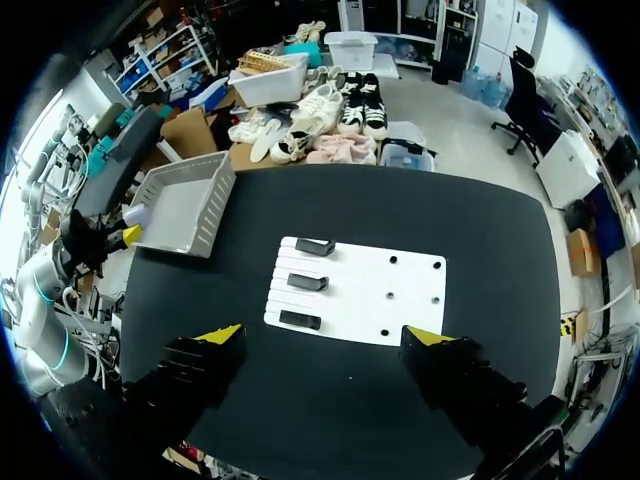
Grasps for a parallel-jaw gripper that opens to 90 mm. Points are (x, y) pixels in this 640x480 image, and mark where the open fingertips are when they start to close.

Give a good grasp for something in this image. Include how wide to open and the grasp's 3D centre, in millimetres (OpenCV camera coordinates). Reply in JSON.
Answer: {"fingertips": [[300, 332], [305, 307]], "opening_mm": 42, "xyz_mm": [-34, 110, 324]}

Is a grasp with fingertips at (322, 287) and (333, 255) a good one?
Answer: No

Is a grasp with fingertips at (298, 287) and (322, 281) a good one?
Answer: No

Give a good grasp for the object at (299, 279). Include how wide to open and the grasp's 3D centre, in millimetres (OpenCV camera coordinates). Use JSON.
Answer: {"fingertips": [[308, 296], [312, 272]], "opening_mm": 41, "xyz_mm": [-23, 55, 343]}

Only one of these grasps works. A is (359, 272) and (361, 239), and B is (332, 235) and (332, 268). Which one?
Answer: B

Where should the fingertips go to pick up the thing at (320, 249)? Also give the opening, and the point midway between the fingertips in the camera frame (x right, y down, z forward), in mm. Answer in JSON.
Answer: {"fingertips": [[314, 261], [319, 238]], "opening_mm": 41, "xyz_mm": [-13, -2, 360]}

